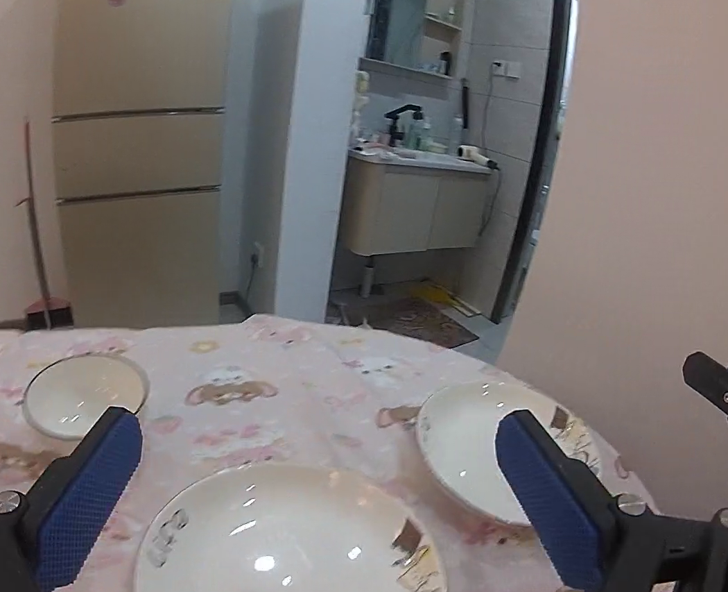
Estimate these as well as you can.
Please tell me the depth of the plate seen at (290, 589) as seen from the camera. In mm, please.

246 millimeters

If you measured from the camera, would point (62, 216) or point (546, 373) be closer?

point (546, 373)

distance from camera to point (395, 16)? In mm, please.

1751 millimeters

